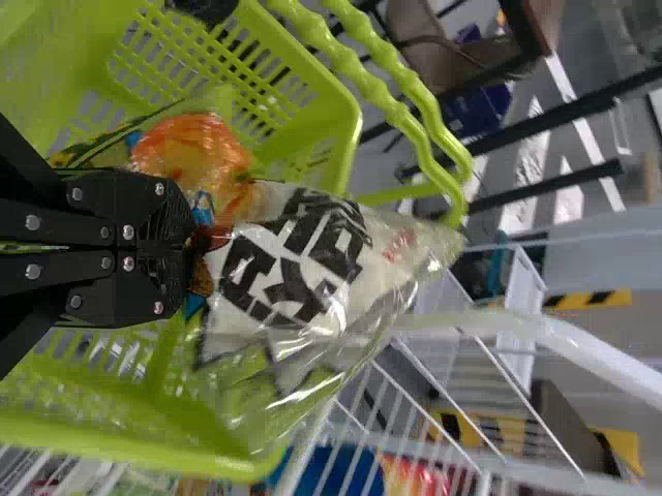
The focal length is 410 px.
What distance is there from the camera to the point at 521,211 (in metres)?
3.094

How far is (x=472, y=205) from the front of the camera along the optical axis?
78.60 inches

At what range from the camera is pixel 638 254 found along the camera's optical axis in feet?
5.732

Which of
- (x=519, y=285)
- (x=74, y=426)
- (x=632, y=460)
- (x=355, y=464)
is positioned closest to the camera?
(x=74, y=426)

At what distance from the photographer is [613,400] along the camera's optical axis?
1.412 meters

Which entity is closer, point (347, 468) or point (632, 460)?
point (347, 468)

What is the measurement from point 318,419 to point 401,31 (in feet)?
4.994

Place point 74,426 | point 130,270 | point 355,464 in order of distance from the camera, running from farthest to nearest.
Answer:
1. point 355,464
2. point 74,426
3. point 130,270

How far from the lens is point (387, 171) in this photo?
2043 mm

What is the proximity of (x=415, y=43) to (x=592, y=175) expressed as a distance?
34.59 inches

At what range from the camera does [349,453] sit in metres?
0.418

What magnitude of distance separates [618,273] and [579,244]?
281 millimetres

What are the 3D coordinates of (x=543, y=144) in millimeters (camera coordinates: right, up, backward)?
(1956, 960, -3811)

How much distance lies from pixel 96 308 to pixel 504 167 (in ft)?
10.767

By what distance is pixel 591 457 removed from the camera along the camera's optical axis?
1.144 meters

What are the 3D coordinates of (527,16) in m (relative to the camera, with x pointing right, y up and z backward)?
(0.418, 0.503, -0.881)

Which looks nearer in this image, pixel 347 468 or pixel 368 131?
pixel 347 468

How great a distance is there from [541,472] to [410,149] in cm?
197.4

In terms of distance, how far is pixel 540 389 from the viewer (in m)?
1.048

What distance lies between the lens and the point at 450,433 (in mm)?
1725

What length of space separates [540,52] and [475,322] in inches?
35.59

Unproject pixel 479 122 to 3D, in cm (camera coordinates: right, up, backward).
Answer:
(82.8, 71.3, -233.9)

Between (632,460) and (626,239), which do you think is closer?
(632,460)
